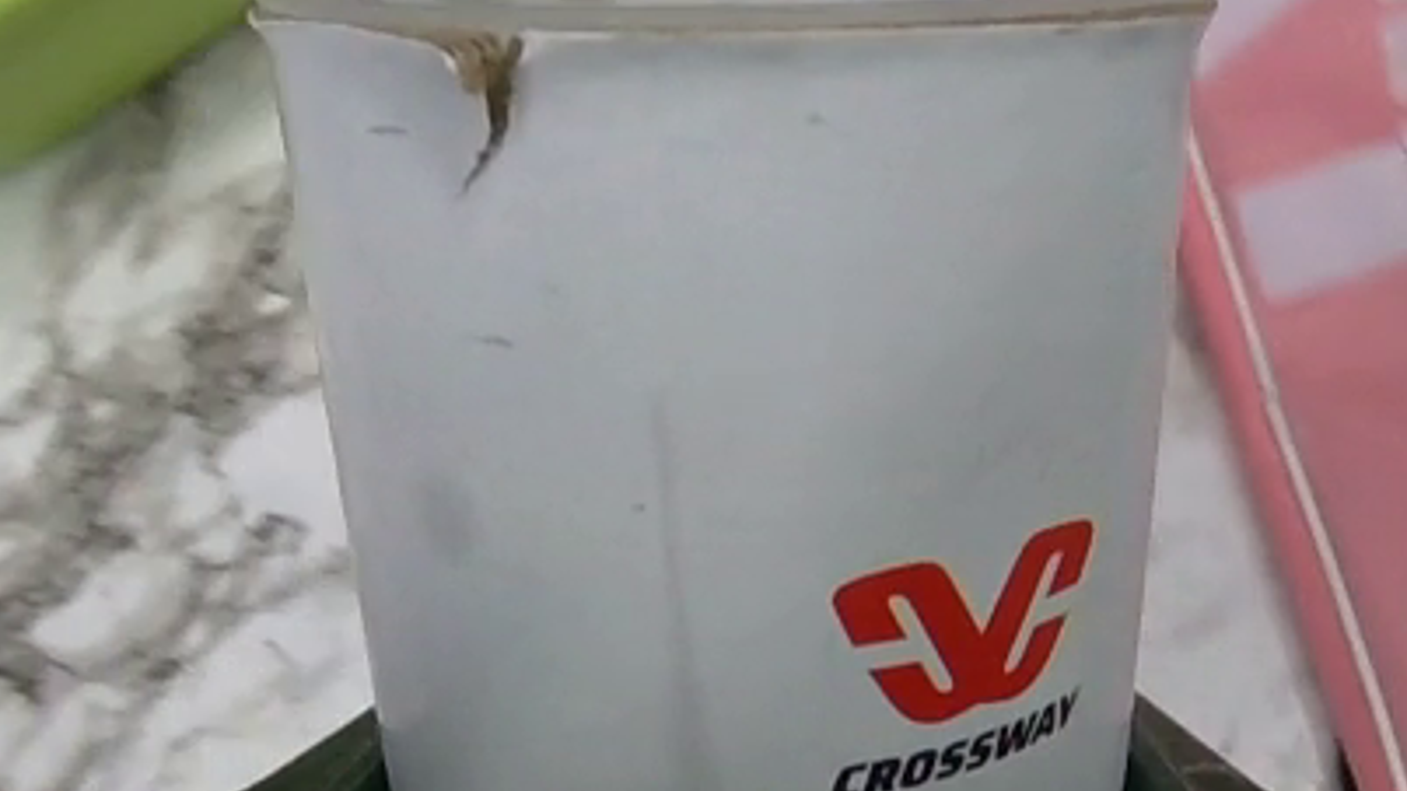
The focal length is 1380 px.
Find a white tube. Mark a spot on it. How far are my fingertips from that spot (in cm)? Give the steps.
Where the fingertips would meet: pixel (776, 718), depth ≈ 14.9 cm
White tube: pixel (743, 299), depth ≈ 8.1 cm
Ahead = object depth - fingertip depth = 8.1 - 14.9 = -6.8 cm
Right of the fingertips ≈ 0.1 cm
Down from the fingertips ≈ -3.3 cm
Straight-line distance = √(ahead² + right² + down²) = √((-6.8)² + 0.1² + (-3.3)²) = 7.6 cm
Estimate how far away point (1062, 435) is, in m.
0.09
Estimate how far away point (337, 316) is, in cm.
9.7
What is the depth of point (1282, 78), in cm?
33.2
